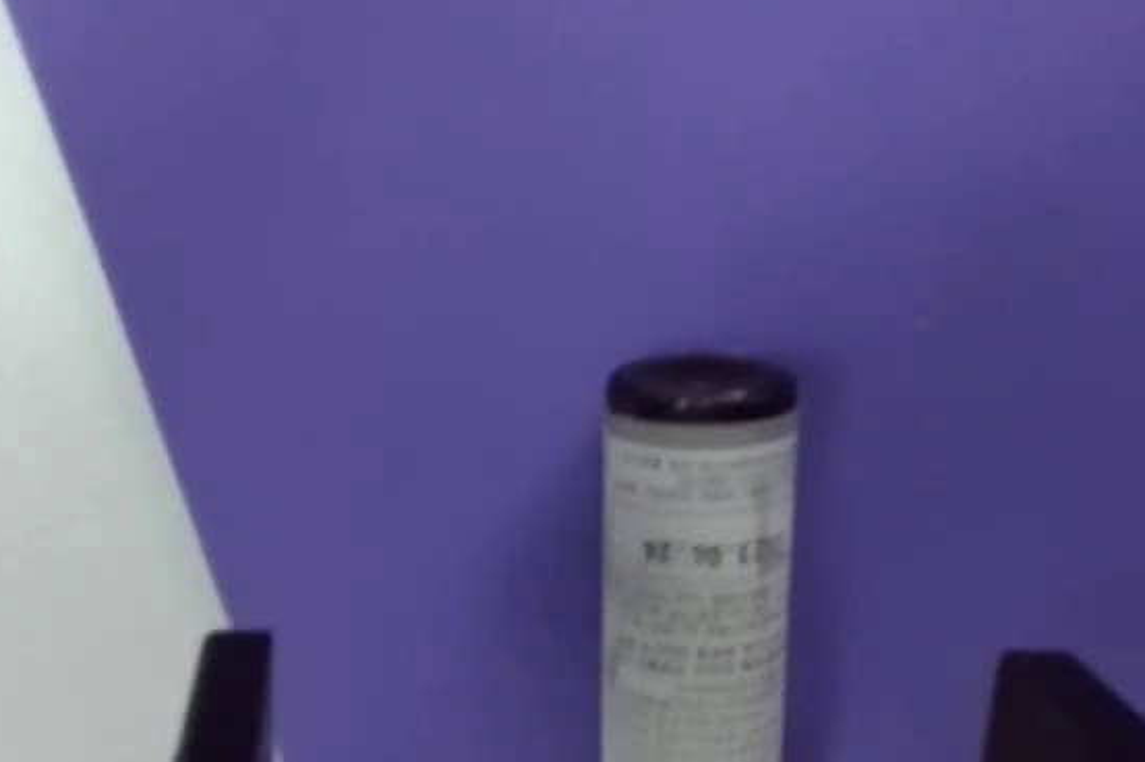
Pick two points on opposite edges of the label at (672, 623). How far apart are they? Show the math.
True span ~ 2.4 cm
Endpoints: (605, 623), (788, 625)
Span in the image = sqrt((788 - 605)**2 + (625 - 623)**2) = 183 px
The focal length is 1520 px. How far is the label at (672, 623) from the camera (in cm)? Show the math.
Depth = focal length * true span / span in the image = 1520 * 2.4 / 183 = 19.9 cm
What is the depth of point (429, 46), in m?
0.197
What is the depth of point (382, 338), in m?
0.211
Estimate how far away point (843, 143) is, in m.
0.189
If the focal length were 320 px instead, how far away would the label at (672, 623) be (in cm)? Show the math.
Depth = focal length * true span / span in the image = 320 * 2.4 / 183 = 4.2 cm
